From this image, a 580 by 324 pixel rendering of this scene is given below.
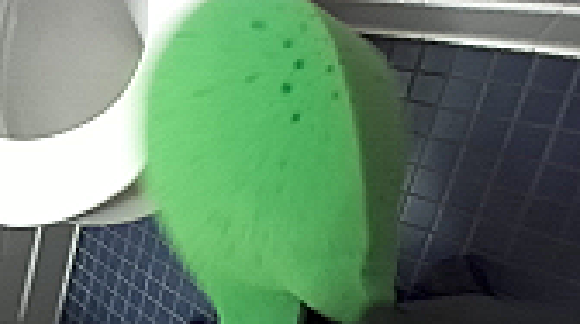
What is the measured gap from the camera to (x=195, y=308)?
719mm

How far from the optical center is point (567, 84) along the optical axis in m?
0.431

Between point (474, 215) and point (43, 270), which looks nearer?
point (474, 215)

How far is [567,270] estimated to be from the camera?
431mm

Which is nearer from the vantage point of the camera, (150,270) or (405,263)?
(405,263)

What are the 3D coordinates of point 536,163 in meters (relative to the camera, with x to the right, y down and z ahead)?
(0.379, -0.001, 0.445)

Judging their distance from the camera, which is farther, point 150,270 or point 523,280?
point 150,270

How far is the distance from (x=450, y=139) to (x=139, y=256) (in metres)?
0.774

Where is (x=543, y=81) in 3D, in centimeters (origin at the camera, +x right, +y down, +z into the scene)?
(38.8, -12.4, 44.2)

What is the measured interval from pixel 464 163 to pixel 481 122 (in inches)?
2.74

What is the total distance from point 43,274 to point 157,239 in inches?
15.70

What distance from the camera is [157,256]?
0.769 meters

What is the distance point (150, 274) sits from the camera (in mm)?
779

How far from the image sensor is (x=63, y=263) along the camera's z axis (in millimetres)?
902

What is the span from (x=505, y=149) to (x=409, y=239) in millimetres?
205

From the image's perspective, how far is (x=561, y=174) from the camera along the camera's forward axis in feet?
1.421

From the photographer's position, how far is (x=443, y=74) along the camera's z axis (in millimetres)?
496

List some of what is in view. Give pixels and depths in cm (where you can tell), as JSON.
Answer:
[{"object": "dark floor tiles", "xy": [485, 129], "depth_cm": 47.2}, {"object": "sponge", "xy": [267, 163]}]
